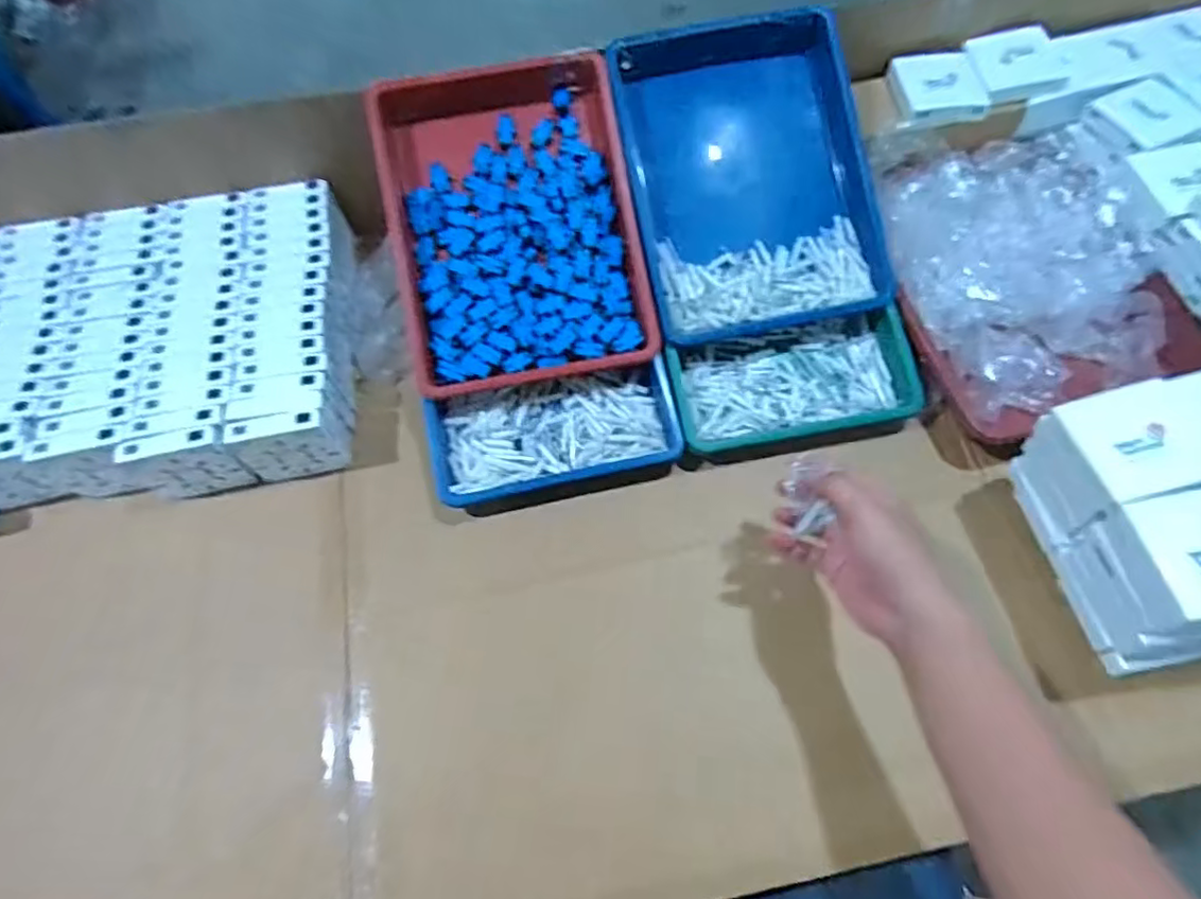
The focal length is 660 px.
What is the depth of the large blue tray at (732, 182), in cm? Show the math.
Edges: (717, 23), (783, 329)
Physical span ≈ 32.1 cm
Apparent span = sqrt((783 - 717)^2 + (329 - 23)^2) = 313 px
Depth = focal length * physical span / apparent span = 660 * 32.1 / 313 = 67.7 cm
